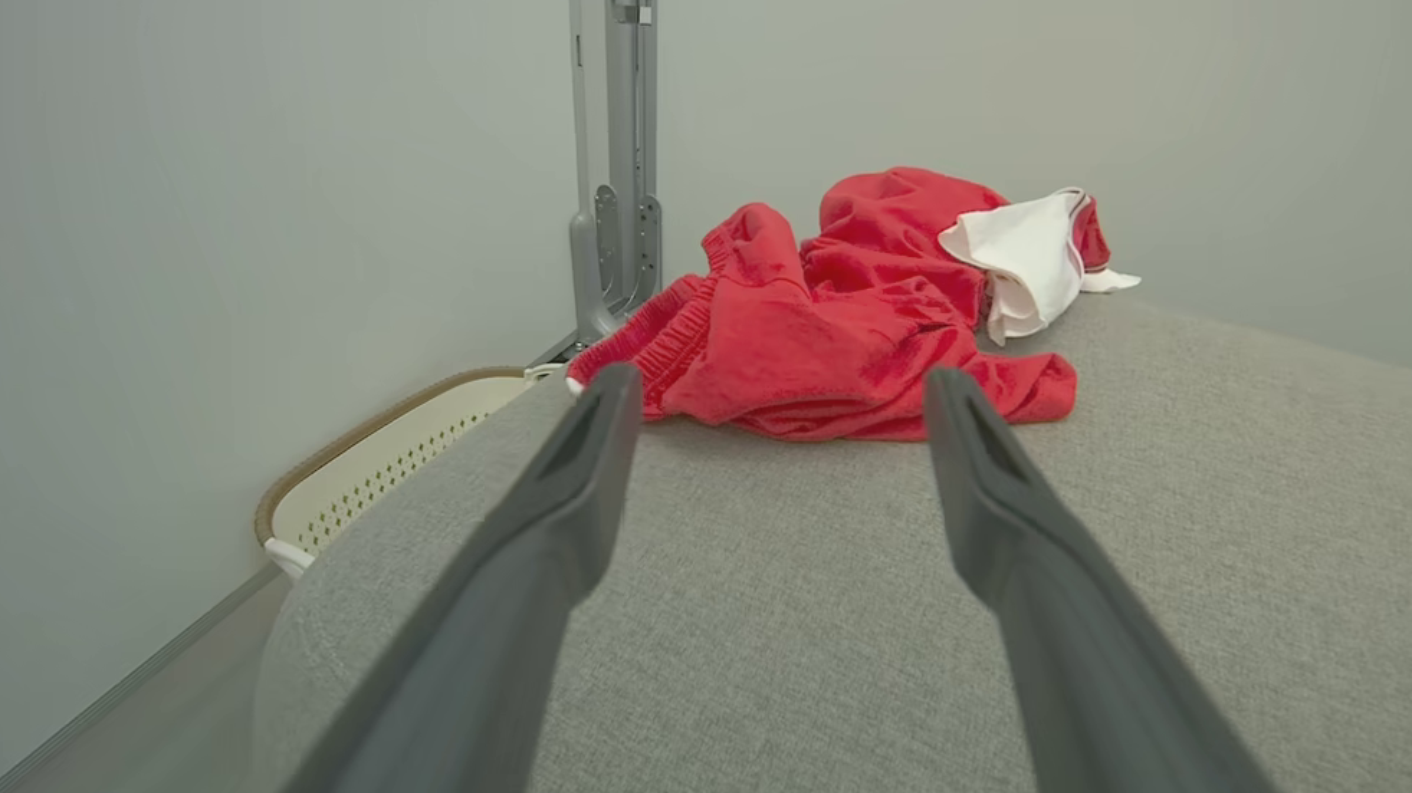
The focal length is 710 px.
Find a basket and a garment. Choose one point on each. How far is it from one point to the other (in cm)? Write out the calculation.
Basket: pixel (354, 470), depth ≈ 64.0 cm
Garment: pixel (1031, 240), depth ≈ 43.0 cm
Gap across the image ≈ 56.7 cm
Depth gap = 64.0 - 43.0 = 21.0 cm
Straight-line distance = √(gap across the image² + depth gap²) = √(56.7² + 21.0²) = 60.5 cm
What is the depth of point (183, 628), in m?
0.527
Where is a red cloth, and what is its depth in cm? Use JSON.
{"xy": [790, 345], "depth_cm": 30.4}
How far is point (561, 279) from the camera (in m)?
0.939
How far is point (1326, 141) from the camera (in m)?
0.678
